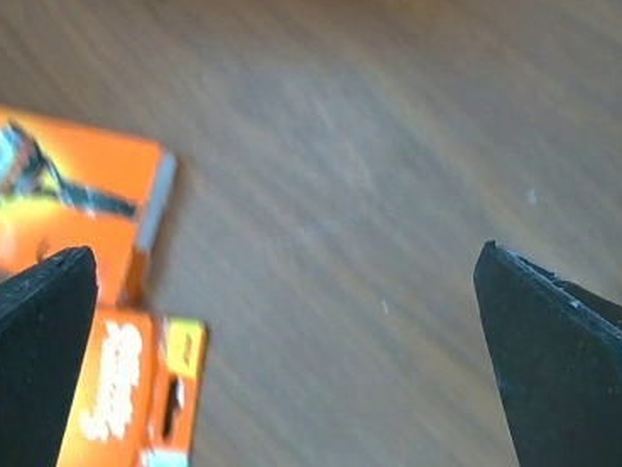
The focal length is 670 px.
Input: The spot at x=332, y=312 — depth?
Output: 14.9 inches
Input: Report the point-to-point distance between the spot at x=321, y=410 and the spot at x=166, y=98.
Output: 8.5 inches
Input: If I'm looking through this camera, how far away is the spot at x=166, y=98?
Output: 16.8 inches
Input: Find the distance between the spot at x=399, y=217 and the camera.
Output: 14.7 inches
